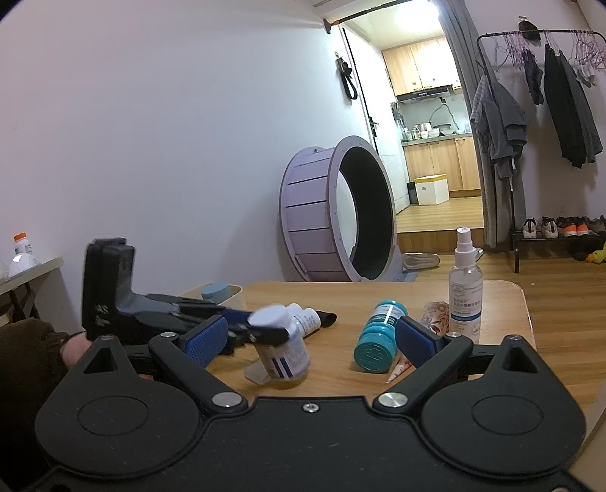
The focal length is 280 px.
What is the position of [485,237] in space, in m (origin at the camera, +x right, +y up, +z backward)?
(1.235, 0.099, -1.723)

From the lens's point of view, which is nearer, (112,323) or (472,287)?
(112,323)

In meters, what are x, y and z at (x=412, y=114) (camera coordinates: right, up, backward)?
(1.410, 1.893, -3.411)

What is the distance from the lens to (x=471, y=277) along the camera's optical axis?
250 mm

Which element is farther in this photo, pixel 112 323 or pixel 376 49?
pixel 376 49

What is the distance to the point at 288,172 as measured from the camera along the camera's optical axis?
1.343 metres

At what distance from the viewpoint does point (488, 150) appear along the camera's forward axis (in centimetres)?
143.7

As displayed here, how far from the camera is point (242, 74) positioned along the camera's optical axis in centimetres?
124.6

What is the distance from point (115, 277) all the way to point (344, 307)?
351 millimetres

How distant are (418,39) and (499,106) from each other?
2.546 meters

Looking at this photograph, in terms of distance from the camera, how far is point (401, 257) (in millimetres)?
1843

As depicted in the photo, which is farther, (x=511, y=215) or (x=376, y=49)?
(x=376, y=49)

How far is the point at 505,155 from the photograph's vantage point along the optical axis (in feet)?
4.077

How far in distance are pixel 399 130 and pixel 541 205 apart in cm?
228.9

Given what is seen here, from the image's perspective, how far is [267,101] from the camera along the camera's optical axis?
4.594 ft

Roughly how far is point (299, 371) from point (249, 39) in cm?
170.0

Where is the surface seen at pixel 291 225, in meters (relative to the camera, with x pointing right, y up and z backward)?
(-0.085, 0.120, -1.296)

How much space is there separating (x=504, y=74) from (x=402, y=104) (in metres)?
2.327

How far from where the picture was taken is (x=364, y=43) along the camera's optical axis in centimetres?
267.7

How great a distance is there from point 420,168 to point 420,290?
10.859 ft

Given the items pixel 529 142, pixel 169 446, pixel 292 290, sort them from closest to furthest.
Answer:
pixel 169 446, pixel 292 290, pixel 529 142

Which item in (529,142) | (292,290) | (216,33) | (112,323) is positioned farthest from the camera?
(529,142)

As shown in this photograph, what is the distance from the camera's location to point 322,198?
1.182m
